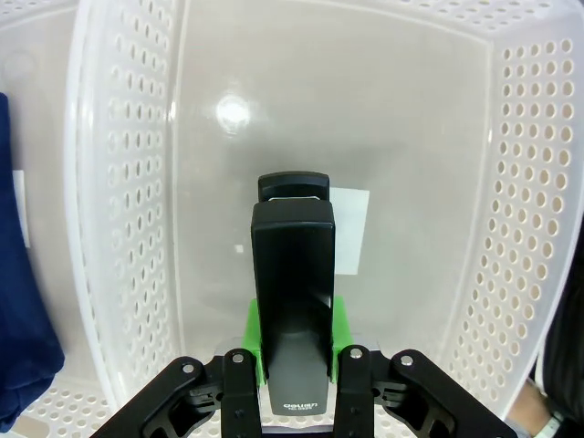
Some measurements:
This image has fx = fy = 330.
check: width of the black stapler < 1 centimetre? Return a boolean. false
For this image, determine the depth of the black stapler. Round it. Spell it out. eleven centimetres
